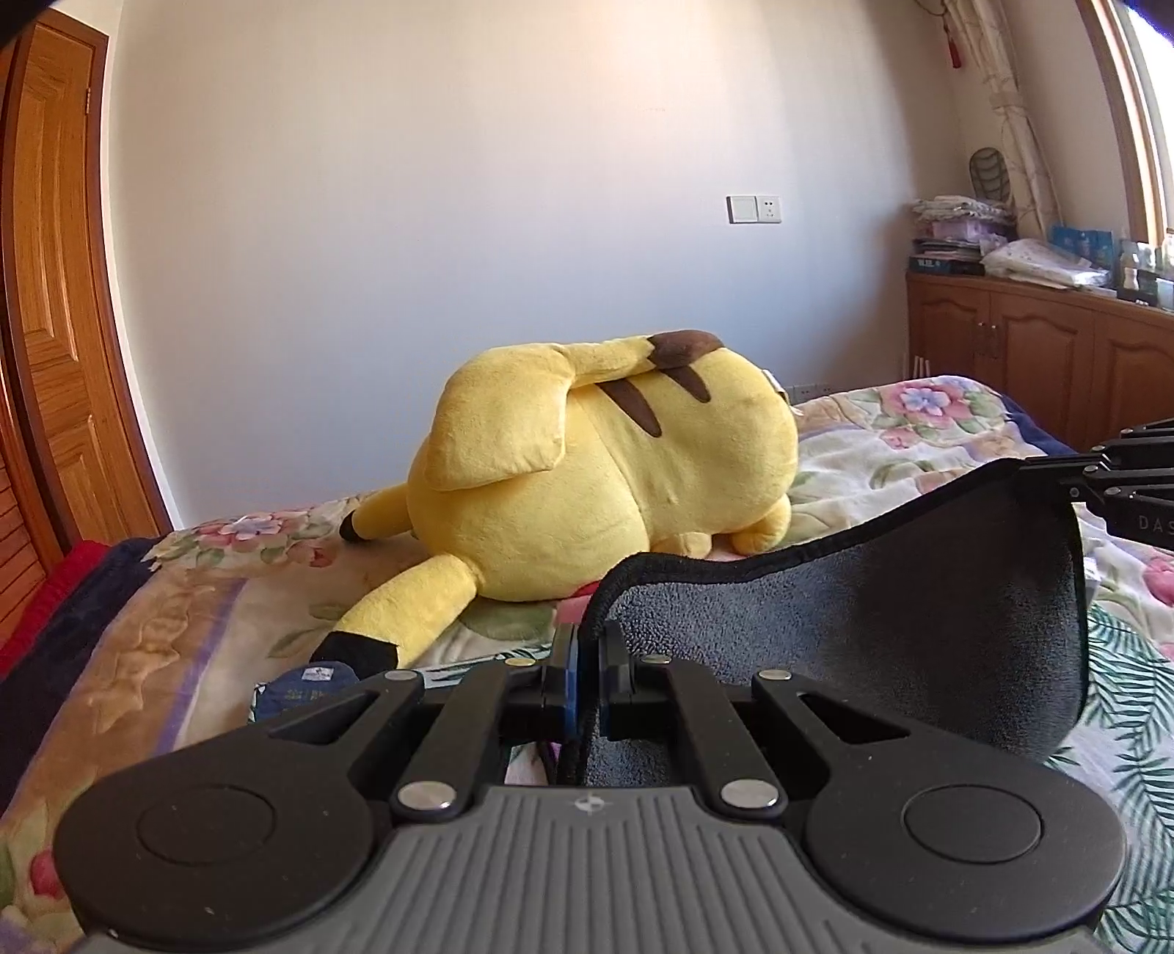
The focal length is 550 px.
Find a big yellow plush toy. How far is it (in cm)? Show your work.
Pixel: (560, 461)
Opposite edges: (494, 349), (572, 594)
Size in the image = √((572 - 494)² + (594 - 349)²) = 257 px
Physical size ≈ 22.0 cm
Depth = focal length · physical size / size in the image = 550 · 22.0 / 257 = 47.1 cm
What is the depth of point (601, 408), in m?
0.481
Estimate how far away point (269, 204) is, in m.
1.082
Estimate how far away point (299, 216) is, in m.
1.118
